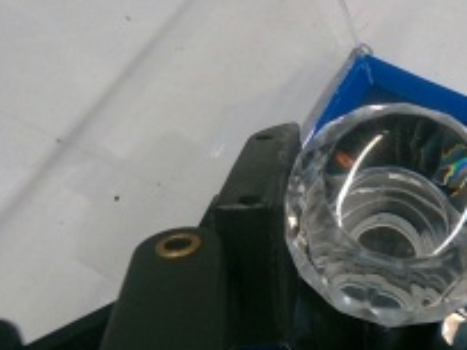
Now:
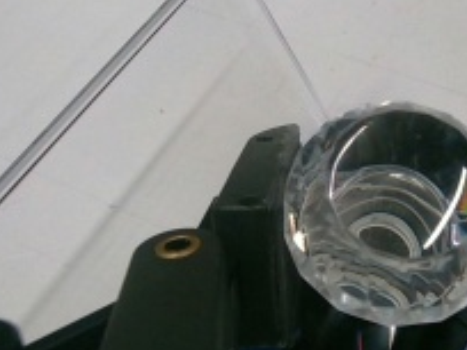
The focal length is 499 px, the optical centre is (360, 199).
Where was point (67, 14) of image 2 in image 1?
out of view
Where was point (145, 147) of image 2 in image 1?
[107, 65]
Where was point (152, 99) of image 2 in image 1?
[117, 2]
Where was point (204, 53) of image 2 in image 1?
out of view
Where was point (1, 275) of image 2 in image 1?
out of view
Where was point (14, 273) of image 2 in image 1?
out of view
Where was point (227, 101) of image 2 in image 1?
[217, 10]
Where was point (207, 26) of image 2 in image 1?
out of view
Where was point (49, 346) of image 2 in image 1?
on the gripper
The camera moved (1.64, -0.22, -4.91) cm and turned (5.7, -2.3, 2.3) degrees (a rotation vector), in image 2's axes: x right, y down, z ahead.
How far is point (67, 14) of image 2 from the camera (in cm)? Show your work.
In image 1: out of view, so can't triangulate
Estimated depth ≈ 27.6 cm
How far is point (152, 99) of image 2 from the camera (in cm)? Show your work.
In image 1: (117, 2)
Lens distortion: small
With the camera's turn undone = (117, 2) rotated by (-5.7, 2.3, -2.3) degrees = (142, 69)
Shift in y = 69 − 99 = -30 px
Pixels from centre = 69 − 199 = -130 px
Depth = (focal length × move down − pixels from centre × move ahead) ÷ shift = (499 × (-0.22) − (-130) × (-4.91)) ÷ (-30) = (-109.78 − 638.3) ÷ (-30) = -748.08 ÷ (-30) = 24.9 cm
